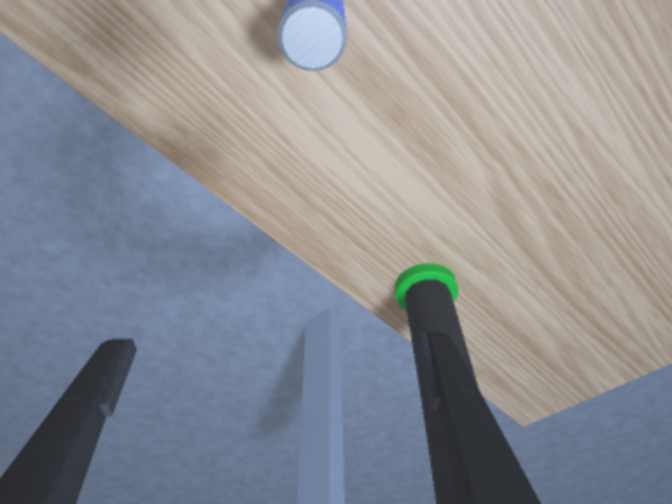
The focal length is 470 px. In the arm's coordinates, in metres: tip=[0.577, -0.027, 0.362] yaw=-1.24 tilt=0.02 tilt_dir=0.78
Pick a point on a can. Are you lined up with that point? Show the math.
Can: pixel (314, 23)
Spot straight below the gripper: (310, 34)
Gap right in the picture ≈ 0.003 m
Gap up in the picture ≈ 0.008 m
Picture right, in the arm's axes = (cos(yaw), sin(yaw)) = (cos(-1.24), sin(-1.24)) = (0.325, -0.946)
Picture up, in the arm's axes = (-sin(yaw), cos(yaw)) = (0.946, 0.325)
Move = gap right × picture right + gap up × picture up = 0.003 × (0.325, -0.946) + 0.008 × (0.946, 0.325) = (0.009, 0.000) m
Goal = tip + move = (0.577, -0.027) + (0.009, 0.000) = (0.586, -0.027) m
Distance to move = √(0.009² + 0.000²) = 0.009 m
Lined up (within 0.02 m)? 0.009 < 0.02, so yes
